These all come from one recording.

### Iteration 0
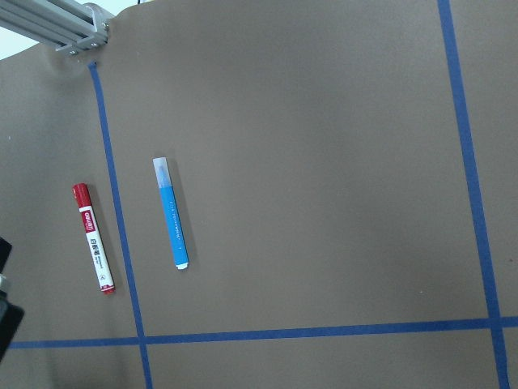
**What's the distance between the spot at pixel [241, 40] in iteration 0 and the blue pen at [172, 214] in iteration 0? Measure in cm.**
about 21.2 centimeters

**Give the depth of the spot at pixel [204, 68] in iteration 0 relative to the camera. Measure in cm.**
about 43.0 centimeters


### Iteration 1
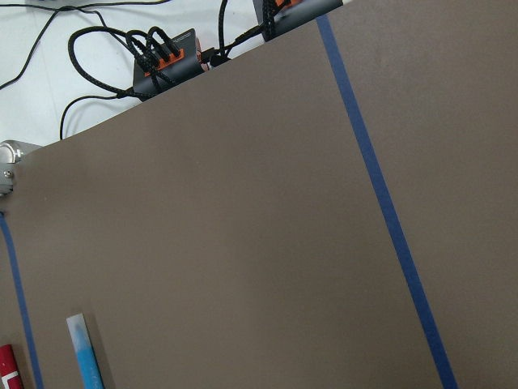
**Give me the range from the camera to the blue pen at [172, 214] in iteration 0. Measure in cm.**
about 44.0 centimeters

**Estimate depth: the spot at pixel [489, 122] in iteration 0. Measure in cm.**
about 34.6 centimeters

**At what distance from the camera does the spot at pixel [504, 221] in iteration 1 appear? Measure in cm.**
about 27.7 centimeters

